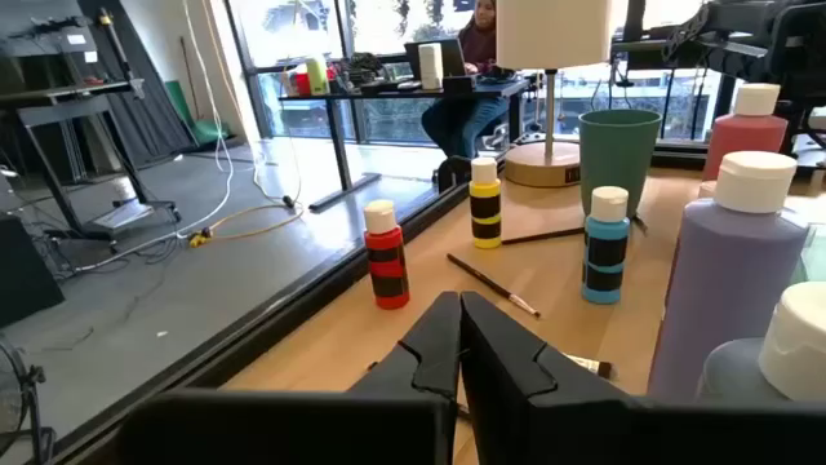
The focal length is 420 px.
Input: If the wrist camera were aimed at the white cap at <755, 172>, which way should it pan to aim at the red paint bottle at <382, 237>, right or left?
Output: Left.
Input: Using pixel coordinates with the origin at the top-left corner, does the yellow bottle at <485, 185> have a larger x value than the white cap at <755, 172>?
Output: No.
